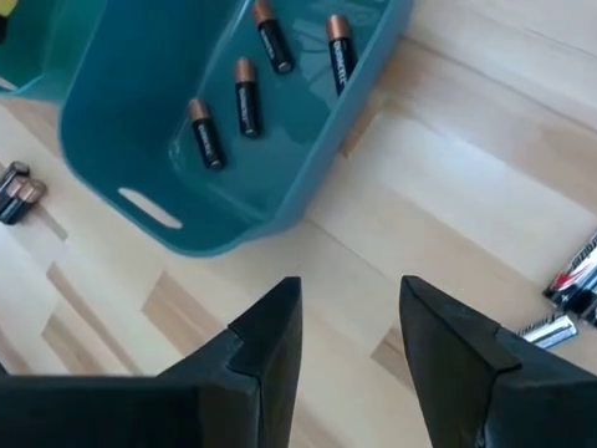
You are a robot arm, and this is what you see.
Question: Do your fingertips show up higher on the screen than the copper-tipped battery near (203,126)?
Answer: no

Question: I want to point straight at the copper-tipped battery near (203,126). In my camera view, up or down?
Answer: up

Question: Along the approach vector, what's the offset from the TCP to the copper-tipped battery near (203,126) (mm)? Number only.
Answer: 183

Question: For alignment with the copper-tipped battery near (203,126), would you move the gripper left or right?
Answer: left

